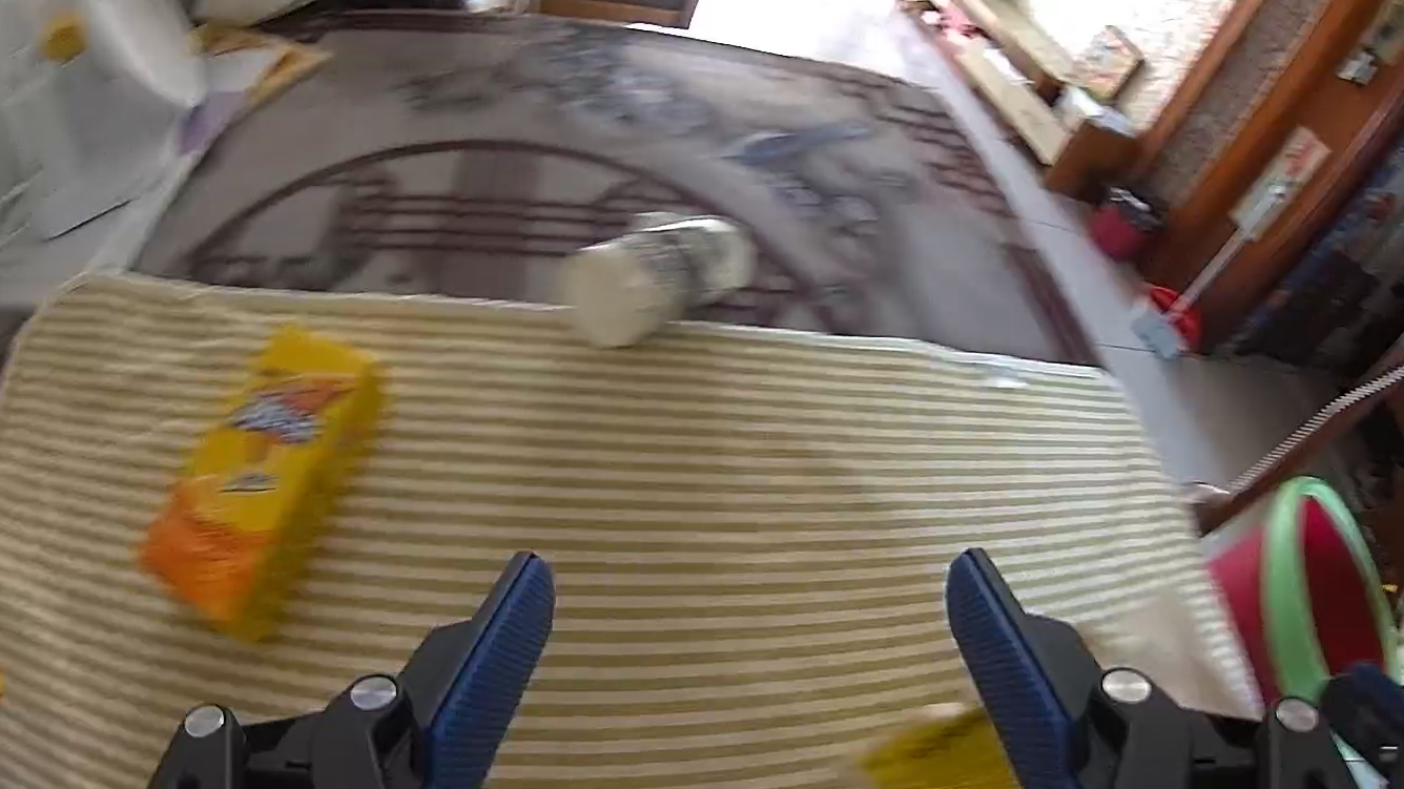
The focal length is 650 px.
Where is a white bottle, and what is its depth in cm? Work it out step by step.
Pixel: (654, 274)
Edge pixels: (630, 225), (681, 320)
Apparent size = sqrt((681 - 630)**2 + (320 - 225)**2) = 108 px
Physical size ~ 5.5 cm
Depth = focal length * physical size / apparent size = 650 * 5.5 / 108 = 33.1 cm
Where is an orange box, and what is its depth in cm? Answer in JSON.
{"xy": [254, 490], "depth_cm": 19.1}
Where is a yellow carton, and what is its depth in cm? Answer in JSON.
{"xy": [943, 784], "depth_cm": 19.3}
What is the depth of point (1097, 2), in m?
2.39
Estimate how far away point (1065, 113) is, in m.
2.30
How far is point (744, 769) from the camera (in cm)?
22.5
